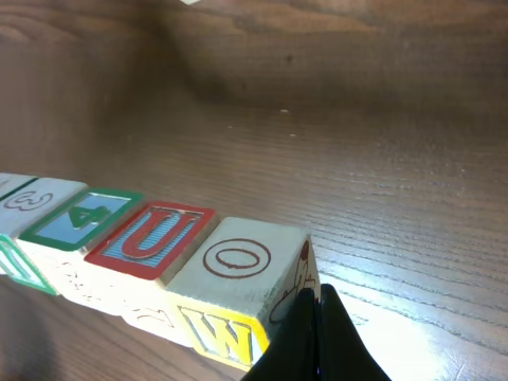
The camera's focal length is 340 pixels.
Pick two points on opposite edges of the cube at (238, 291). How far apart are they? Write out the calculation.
True size ≈ 4.4 cm
Edges: (192, 341), (297, 228)
Size in the image = sqrt((297 - 192)^2 + (341 - 228)^2) = 154 px
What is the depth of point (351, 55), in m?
0.212
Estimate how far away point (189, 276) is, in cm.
9.2
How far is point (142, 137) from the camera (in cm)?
28.0
